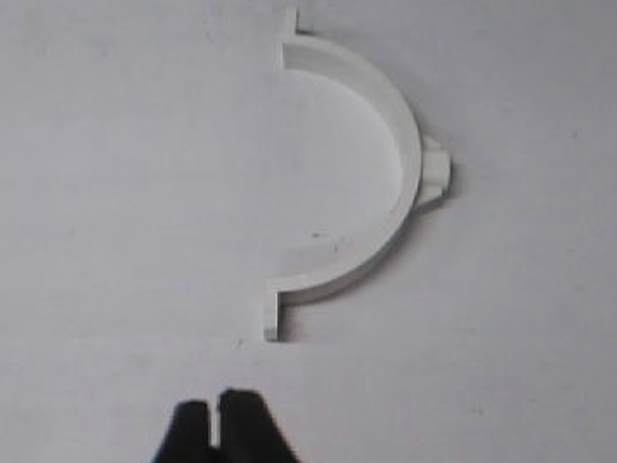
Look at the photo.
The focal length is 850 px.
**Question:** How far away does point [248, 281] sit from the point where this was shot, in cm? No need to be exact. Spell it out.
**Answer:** thirty-six centimetres

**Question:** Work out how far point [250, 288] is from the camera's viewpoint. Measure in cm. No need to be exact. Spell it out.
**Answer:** thirty-six centimetres

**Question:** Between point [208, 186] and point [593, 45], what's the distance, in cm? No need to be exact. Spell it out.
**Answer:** eighteen centimetres

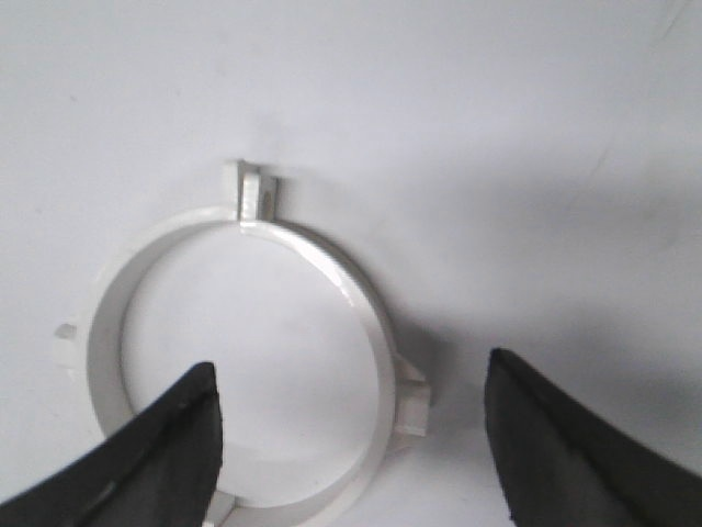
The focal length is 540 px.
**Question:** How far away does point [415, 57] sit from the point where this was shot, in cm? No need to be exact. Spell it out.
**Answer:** nineteen centimetres

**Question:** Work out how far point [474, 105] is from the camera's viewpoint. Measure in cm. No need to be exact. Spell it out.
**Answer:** nineteen centimetres

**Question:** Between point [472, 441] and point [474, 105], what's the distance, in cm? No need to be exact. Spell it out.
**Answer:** twelve centimetres

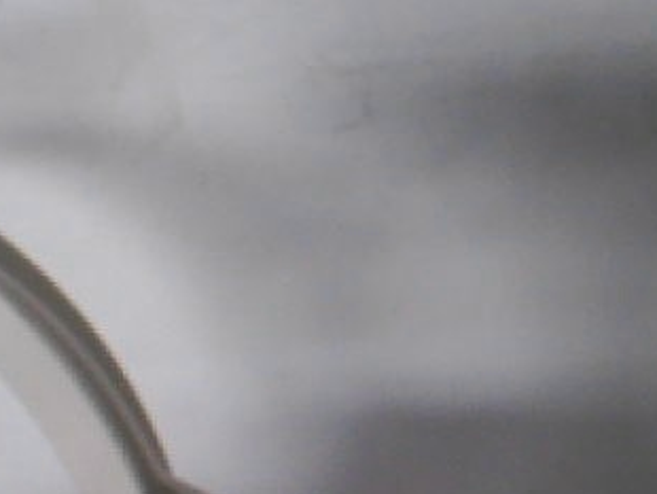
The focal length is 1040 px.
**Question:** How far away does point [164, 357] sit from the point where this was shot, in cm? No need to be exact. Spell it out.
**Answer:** seventeen centimetres

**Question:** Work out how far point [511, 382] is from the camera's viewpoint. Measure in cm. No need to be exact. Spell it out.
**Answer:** seventeen centimetres

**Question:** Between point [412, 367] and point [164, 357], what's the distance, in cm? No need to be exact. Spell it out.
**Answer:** four centimetres

